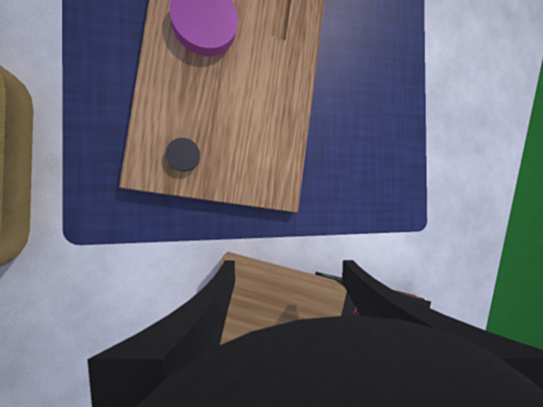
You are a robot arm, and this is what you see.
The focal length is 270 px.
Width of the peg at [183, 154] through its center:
2.2 centimetres
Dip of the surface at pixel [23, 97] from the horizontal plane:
90°
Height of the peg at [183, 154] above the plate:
0.6 centimetres
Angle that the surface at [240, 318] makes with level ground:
13°
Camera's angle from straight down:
16°
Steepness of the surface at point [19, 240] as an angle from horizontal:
90°
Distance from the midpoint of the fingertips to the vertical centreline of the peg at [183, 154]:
8.8 centimetres
